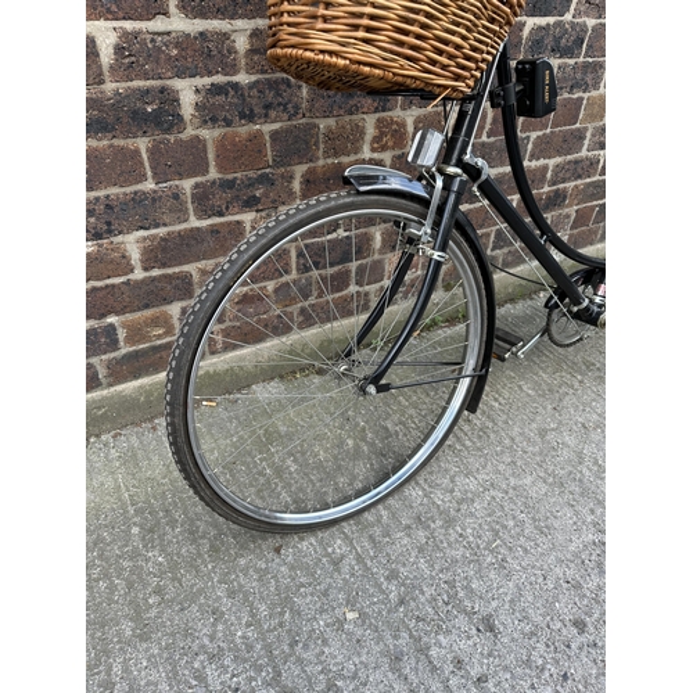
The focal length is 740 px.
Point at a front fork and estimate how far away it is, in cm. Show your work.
Pixel: (422, 295)
Edges: (366, 392), (463, 179)
Apparent size = √((463 - 366)² + (392 - 179)²) = 234 px
Real size ≈ 38.5 cm
Depth = focal length × real size / apparent size = 740 × 38.5 / 234 = 121.8 cm
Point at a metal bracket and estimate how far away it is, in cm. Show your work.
Pixel: (433, 207)
Edges: (424, 240), (440, 175)
Apparent size = √((440 - 424)² + (240 - 175)²) = 67 px
Real size ≈ 10.9 cm
Depth = focal length × real size / apparent size = 740 × 10.9 / 67 = 120.4 cm
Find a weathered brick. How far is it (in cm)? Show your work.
Pixel: (172, 56)
Edges: (111, 58), (237, 53)
Apparent size = √((237 - 111)² + (58 - 53)²) = 126 px
Real size ≈ 21.4 cm
Depth = focal length × real size / apparent size = 740 × 21.4 / 126 = 125.7 cm
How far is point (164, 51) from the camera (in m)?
1.240
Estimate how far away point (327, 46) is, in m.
0.932
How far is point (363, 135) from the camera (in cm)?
151.9
